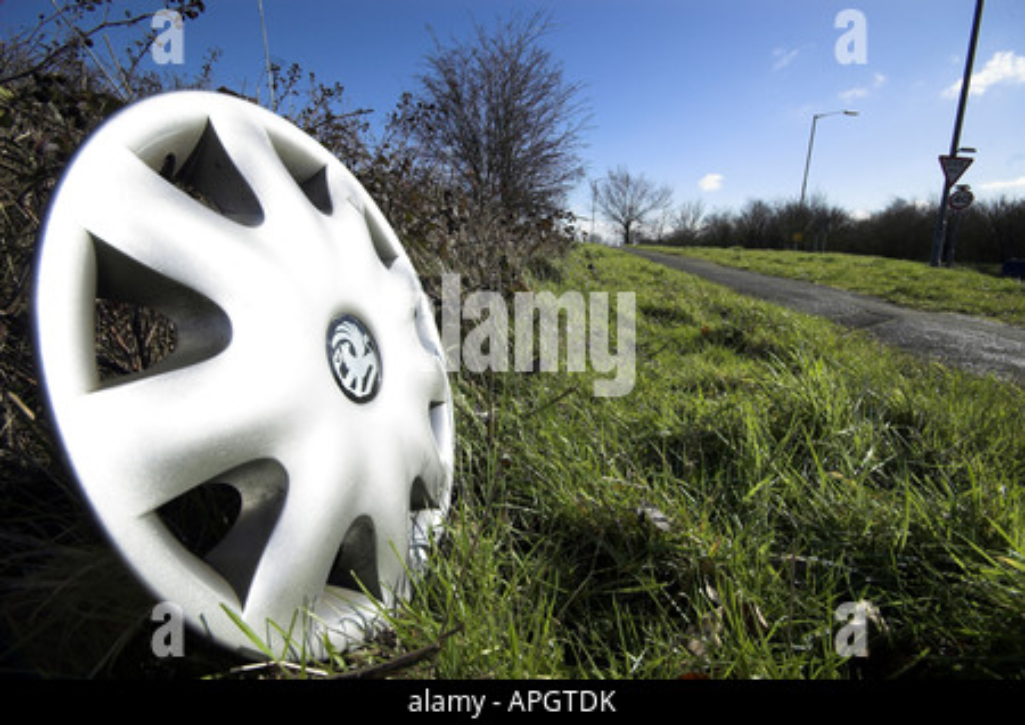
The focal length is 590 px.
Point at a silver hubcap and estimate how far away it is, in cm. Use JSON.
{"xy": [247, 370], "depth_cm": 36.1}
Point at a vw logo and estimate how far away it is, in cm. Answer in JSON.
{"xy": [354, 359], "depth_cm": 43.8}
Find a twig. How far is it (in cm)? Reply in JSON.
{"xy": [397, 660], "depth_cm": 35.7}
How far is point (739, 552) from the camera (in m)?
0.452
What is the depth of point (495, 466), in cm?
60.1
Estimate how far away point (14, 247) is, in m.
0.519
